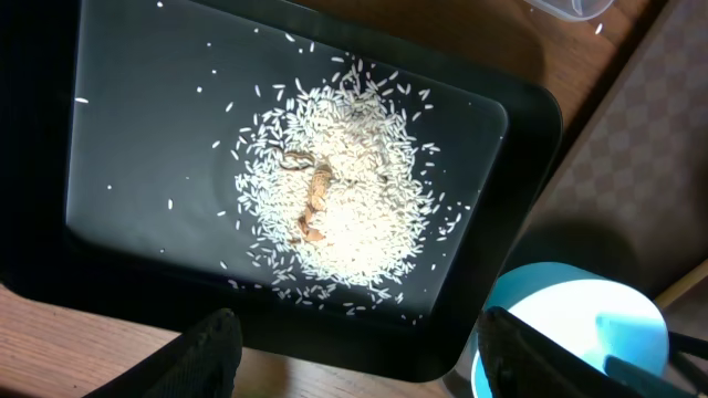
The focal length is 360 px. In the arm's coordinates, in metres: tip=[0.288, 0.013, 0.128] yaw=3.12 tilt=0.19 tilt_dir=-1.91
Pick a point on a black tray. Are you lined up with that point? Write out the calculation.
Black tray: at (92, 266)
Going straight down, the gripper lands at: (342, 196)
Offset right in the image: about -0.160 m
Offset up in the image: about -0.047 m
Image right, in the arm's axes = (cos(yaw), sin(yaw)) = (cos(3.12), sin(3.12)) = (-1.000, 0.022)
Image up, in the arm's axes = (-sin(yaw), cos(yaw)) = (-0.022, -1.000)
Move = offset right * image right + offset up * image up = -0.160 * (-1.000, 0.022) + (-0.047) * (-0.022, -1.000) = (0.161, 0.043) m
Goal = tip + move = (0.288, 0.013) + (0.161, 0.043) = (0.449, 0.056) m
Length of the move = sqrt(0.161^2 + 0.043^2) = 0.167 m
Lined up (within 0.02 m)? 0.167 >= 0.02, so no
